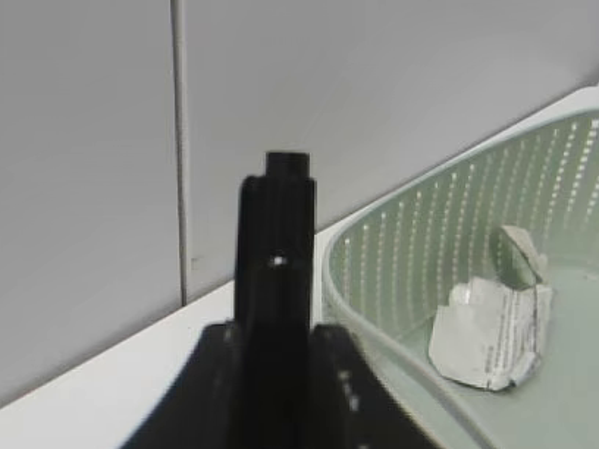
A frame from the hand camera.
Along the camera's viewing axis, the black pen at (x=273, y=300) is 11.3 centimeters out.
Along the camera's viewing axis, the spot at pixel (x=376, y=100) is 39.9 centimeters out.
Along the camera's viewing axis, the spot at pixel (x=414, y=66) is 40.8 centimeters out.
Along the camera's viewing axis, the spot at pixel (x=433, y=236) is 35.1 centimeters out.
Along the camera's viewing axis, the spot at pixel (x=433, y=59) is 41.7 centimeters out.
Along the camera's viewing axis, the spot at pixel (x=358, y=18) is 35.0 centimeters out.
